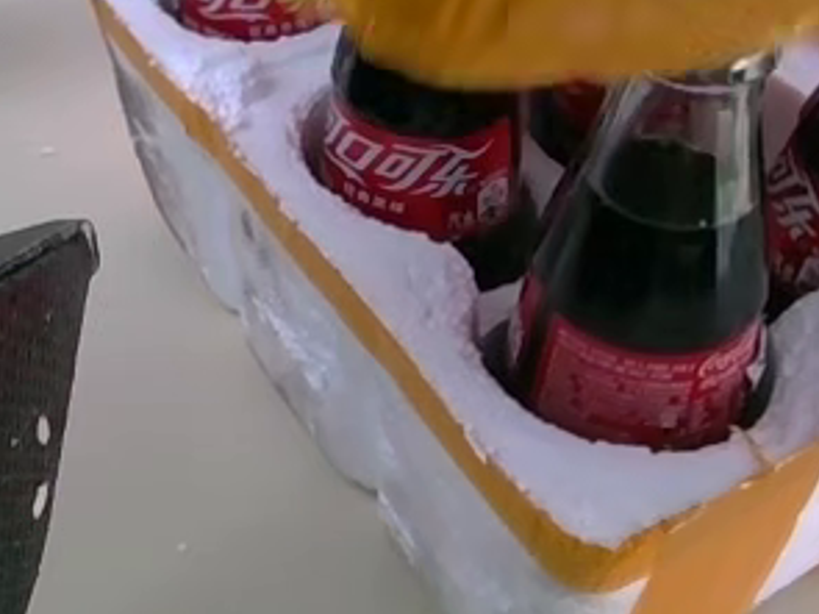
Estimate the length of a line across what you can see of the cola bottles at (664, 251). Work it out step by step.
Physical size ≈ 4.3 cm
Endpoints: (537, 251), (764, 251)
Size in the image = 764 - 537 = 227 px
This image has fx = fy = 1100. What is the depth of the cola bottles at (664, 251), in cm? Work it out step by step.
Depth = focal length × physical size / size in the image = 1100 × 4.3 / 227 = 20.8 cm
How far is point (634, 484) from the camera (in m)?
0.202
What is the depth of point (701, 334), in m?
0.205
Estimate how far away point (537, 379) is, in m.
0.226
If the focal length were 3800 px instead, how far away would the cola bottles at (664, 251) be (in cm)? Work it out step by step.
Depth = focal length × physical size / size in the image = 3800 × 4.3 / 227 = 72.0 cm
